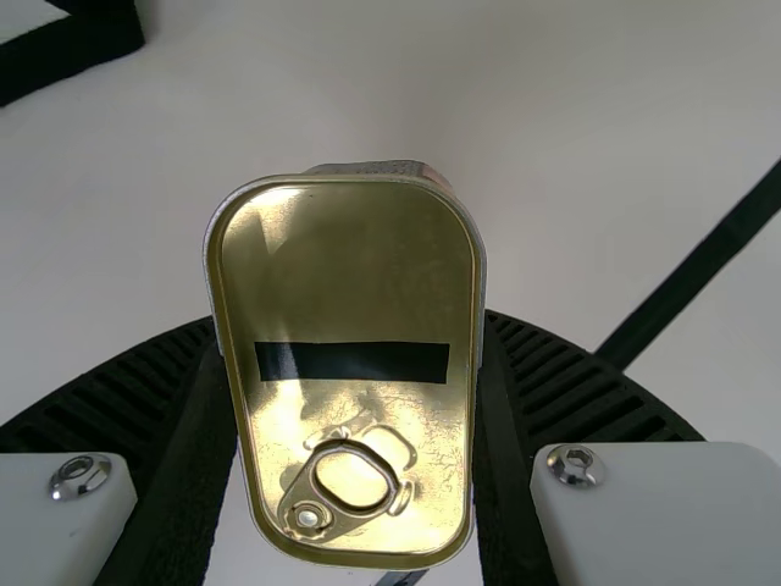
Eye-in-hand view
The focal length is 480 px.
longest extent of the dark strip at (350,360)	0.039m
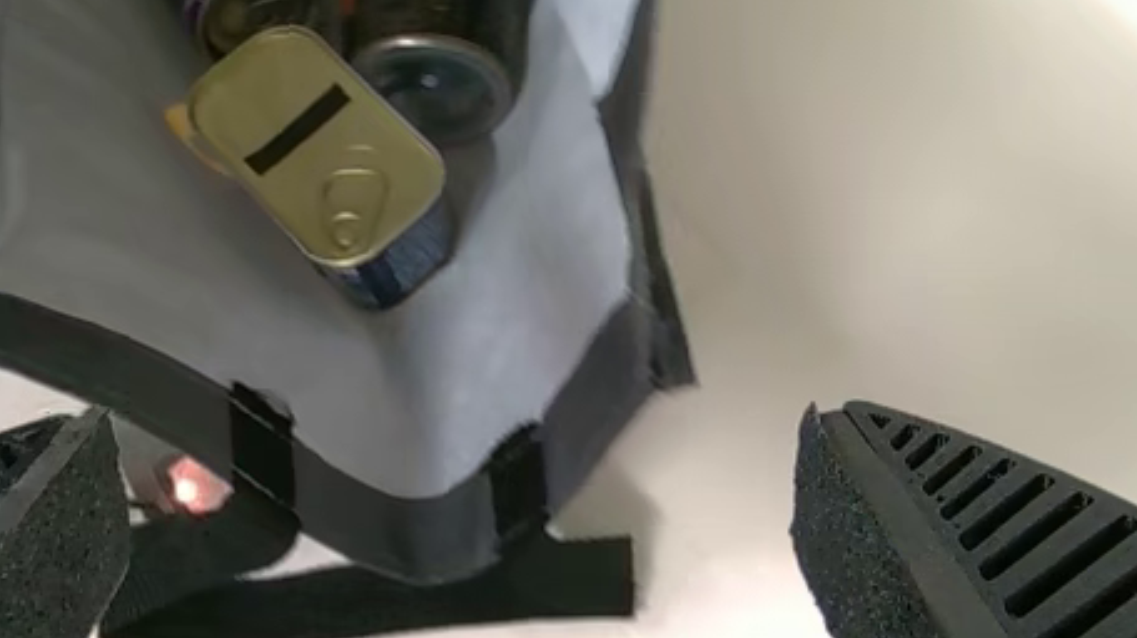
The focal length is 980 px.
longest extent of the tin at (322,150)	0.110m
